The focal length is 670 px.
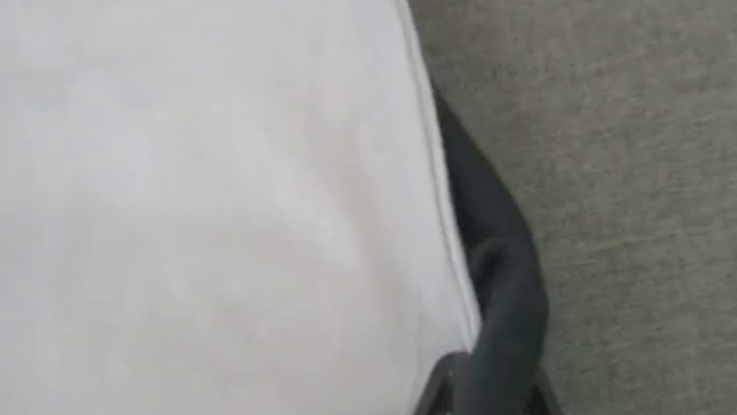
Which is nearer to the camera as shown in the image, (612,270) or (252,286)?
(612,270)

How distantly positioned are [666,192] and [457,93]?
0.046m

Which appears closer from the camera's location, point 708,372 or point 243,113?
point 708,372

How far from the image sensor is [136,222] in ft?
0.486

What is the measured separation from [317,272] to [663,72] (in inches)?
3.08

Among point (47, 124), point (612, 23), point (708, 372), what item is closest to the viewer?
point (708, 372)

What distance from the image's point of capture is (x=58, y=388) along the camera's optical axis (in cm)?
14.2

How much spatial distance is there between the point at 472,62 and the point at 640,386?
0.238ft

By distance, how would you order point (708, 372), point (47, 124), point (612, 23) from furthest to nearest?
point (47, 124) → point (612, 23) → point (708, 372)

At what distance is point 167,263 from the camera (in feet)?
0.471

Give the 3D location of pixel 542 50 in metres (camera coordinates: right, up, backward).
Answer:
(0.035, 0.032, -0.135)

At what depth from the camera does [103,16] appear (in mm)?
168

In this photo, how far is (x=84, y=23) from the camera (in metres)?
0.169

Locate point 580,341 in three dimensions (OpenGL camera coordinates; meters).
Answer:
(0.037, -0.024, -0.113)

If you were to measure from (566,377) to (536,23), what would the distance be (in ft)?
0.239

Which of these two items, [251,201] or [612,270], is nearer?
[612,270]

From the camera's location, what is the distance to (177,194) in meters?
0.147

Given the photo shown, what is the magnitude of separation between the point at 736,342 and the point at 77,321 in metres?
0.128

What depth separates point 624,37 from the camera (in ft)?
0.432

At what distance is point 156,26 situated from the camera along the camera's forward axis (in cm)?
16.3

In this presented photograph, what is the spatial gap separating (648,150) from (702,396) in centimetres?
4.7

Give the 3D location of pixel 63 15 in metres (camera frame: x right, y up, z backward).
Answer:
(-0.069, 0.043, -0.171)

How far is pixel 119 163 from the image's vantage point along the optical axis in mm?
153
